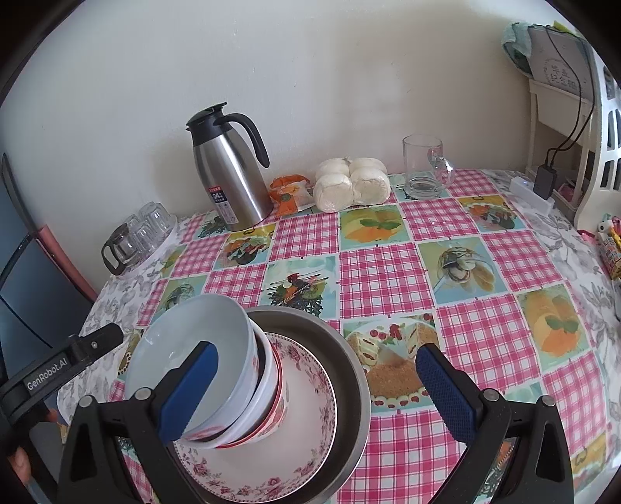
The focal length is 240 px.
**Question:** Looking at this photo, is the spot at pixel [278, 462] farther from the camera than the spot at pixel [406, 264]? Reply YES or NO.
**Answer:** NO.

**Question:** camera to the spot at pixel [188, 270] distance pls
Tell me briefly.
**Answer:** Estimated at 45.5 cm.

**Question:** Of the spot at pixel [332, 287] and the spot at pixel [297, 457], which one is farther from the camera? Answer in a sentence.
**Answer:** The farther one is the spot at pixel [332, 287].

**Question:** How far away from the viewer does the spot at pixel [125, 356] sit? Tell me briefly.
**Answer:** 33.3 cm.

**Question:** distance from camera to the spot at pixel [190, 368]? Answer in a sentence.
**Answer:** The depth is 8.5 cm.

